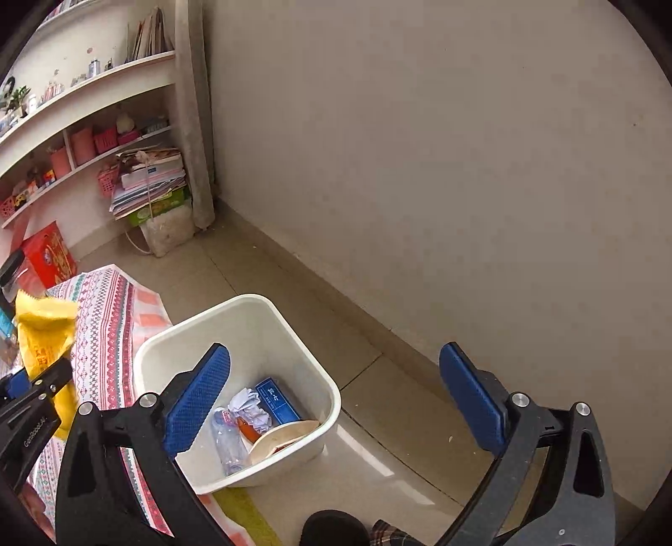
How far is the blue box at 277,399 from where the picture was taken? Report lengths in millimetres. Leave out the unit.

439

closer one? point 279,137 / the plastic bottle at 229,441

plastic bottle at 229,441

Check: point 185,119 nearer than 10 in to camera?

nope

